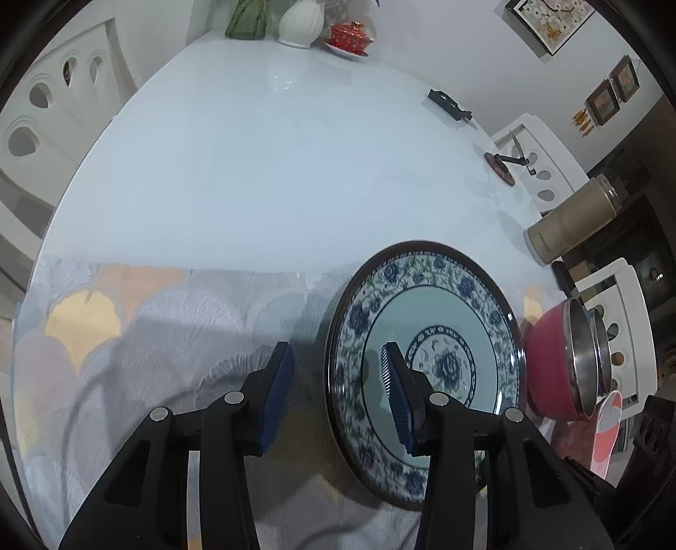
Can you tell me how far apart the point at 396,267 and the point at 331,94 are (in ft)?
0.957

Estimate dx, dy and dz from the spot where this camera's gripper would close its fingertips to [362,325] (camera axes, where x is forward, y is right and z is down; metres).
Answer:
(0.007, 0.015, -0.012)

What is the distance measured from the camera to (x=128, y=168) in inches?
5.53

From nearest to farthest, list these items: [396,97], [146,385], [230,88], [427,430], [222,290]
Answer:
[427,430] < [146,385] < [222,290] < [230,88] < [396,97]

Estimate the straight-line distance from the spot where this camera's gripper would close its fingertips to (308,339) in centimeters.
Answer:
1.5

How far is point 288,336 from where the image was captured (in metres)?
0.129

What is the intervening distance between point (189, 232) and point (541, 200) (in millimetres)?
754

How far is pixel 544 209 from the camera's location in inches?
19.37

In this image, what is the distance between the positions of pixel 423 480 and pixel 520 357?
0.129 m

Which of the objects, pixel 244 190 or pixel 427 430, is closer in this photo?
pixel 427 430

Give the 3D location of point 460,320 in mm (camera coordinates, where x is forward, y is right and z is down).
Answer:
(172, 91, 27)

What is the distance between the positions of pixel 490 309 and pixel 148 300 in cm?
23.3

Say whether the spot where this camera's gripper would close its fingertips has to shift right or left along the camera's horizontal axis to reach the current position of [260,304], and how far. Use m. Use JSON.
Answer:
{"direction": "left", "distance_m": 0.038}

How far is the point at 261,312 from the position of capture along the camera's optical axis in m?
0.129

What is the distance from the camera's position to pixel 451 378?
0.151 m

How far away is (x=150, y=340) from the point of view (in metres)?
0.100

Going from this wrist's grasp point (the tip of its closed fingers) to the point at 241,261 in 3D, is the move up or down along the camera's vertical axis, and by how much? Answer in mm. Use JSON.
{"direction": "up", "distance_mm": 47}

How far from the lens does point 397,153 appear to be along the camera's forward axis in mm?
271

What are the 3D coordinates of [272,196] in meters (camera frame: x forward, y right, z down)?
(0.174, -0.044, -0.061)

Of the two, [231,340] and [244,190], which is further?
[244,190]

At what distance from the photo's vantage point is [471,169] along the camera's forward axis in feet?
1.161

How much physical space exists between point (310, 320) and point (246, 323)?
0.111 ft

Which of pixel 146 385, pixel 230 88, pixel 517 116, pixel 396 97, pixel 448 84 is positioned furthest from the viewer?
pixel 517 116

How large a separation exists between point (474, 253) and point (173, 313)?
0.263 meters

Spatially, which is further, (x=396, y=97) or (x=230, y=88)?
(x=396, y=97)

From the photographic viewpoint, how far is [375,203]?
8.30 inches

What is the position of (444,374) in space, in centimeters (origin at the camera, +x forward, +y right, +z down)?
(15.0, 7.0, 5.9)
